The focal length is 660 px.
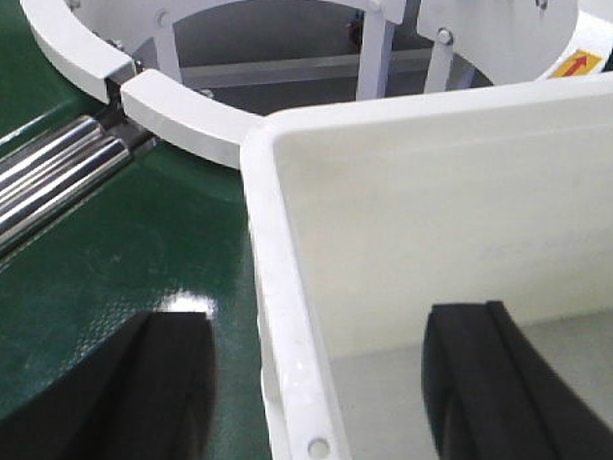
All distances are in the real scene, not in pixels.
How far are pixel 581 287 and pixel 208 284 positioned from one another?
0.877 feet

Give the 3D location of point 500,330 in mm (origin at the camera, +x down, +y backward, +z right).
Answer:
(15, -102, 30)

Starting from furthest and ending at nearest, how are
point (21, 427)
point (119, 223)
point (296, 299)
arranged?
point (119, 223) → point (296, 299) → point (21, 427)

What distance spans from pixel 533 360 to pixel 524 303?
0.38 metres

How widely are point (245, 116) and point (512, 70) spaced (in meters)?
0.47

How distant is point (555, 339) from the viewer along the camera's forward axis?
47.3cm

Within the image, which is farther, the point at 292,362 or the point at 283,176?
the point at 283,176

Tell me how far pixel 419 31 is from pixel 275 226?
0.81 m

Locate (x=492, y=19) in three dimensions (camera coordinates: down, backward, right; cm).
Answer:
(-29.0, -88.9, 25.6)

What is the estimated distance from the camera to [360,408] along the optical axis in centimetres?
44.0

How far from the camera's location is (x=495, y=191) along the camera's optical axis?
1.149ft

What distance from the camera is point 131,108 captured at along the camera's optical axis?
58.7 cm

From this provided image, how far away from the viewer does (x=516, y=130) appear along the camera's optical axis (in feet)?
1.04

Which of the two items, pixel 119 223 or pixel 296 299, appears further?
pixel 119 223

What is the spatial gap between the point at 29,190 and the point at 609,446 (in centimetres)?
55.4

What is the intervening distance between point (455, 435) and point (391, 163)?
9.21 inches

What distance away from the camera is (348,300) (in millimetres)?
404

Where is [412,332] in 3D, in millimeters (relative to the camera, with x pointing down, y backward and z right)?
(70, -455, 72)

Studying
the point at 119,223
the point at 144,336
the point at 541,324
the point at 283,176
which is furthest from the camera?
the point at 119,223

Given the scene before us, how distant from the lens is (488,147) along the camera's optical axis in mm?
323

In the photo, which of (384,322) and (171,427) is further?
(384,322)

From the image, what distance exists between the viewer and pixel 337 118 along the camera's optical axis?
0.970ft

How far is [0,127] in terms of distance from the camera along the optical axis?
0.60m
